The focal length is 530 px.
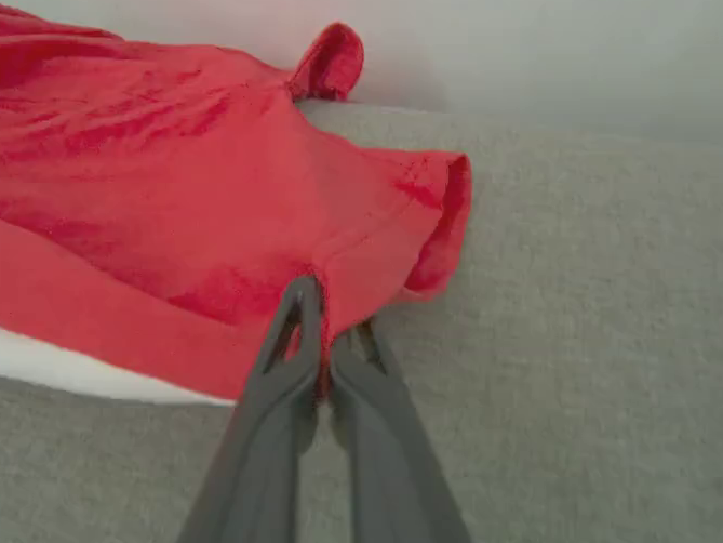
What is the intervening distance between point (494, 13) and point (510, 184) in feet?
0.565

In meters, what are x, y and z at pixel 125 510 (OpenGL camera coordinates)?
(-0.068, -0.068, -0.147)

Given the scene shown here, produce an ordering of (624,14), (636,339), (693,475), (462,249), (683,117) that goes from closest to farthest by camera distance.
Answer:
(693,475)
(636,339)
(462,249)
(624,14)
(683,117)

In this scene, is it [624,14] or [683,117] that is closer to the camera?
[624,14]

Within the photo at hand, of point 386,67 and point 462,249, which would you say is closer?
point 462,249

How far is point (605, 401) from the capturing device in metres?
0.152

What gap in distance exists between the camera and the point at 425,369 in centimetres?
16.2

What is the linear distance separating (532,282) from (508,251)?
0.047 feet

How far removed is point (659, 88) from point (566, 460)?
290mm

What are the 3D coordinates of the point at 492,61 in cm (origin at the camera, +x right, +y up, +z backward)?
(8.5, 13.9, -35.1)

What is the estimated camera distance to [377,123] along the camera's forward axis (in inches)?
9.14

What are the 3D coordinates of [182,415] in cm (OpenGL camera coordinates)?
(-5.6, -4.5, -16.2)

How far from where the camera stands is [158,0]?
1.191 ft

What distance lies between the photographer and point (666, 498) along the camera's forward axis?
0.137 m

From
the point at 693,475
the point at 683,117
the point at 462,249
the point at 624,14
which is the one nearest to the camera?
the point at 693,475

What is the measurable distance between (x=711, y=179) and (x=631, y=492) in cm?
12.0

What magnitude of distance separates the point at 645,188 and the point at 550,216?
37 millimetres

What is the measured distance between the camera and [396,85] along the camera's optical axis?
385 mm

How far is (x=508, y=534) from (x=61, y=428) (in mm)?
137

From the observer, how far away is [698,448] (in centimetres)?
14.3

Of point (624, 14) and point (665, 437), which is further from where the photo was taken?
point (624, 14)

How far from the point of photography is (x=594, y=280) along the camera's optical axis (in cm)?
17.4

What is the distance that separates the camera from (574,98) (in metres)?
0.361
